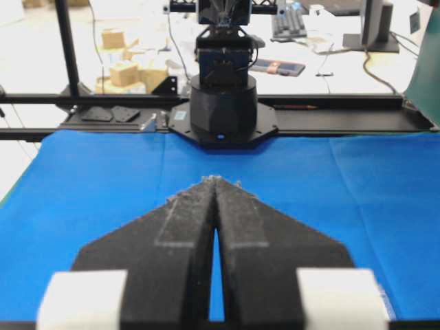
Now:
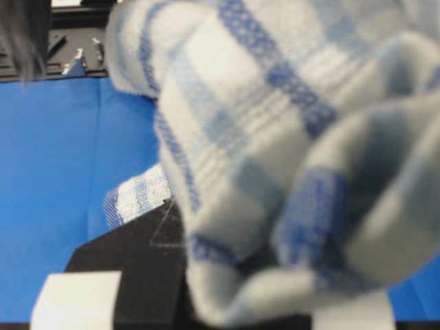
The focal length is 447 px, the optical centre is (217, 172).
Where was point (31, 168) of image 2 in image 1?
[118, 180]
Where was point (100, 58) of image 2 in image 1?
[164, 124]
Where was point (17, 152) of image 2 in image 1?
[108, 171]
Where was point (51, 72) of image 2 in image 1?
[131, 128]
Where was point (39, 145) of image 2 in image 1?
[123, 168]
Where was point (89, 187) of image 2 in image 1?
[158, 191]
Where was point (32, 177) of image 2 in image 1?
[118, 184]
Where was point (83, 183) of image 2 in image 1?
[154, 189]
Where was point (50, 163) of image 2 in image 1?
[131, 178]
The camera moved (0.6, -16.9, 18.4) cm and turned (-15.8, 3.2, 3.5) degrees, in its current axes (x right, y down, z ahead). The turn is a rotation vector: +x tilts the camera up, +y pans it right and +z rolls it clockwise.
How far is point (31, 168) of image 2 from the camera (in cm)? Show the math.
Same point in image 1: (118, 180)
Lens distortion: small
With the camera's turn undone = (118, 180) rotated by (15.8, -3.2, -3.5) degrees = (84, 61)
Disparity in y = 61 - 168 = -107 px
Pixels from centre = 61 - 172 = -111 px
Depth = (focal length × move down - pixels from centre × move ahead) / disparity = (447 × (-16.9) - (-111) × 18.4) / (-107) = (-7554.3 - (-2042.4)) / (-107) = -5511.9 / (-107) = 51.5 cm
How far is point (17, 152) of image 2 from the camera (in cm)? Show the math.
Same point in image 1: (108, 171)
Lens distortion: small
With the camera's turn undone = (108, 171) rotated by (15.8, -3.2, -3.5) degrees = (73, 51)
Disparity in y = 51 - 152 = -101 px
Pixels from centre = 51 - 172 = -121 px
Depth = (focal length × move down - pixels from centre × move ahead) / disparity = (447 × (-16.9) - (-121) × 18.4) / (-101) = (-7554.3 - (-2226.4)) / (-101) = -5327.9 / (-101) = 52.8 cm
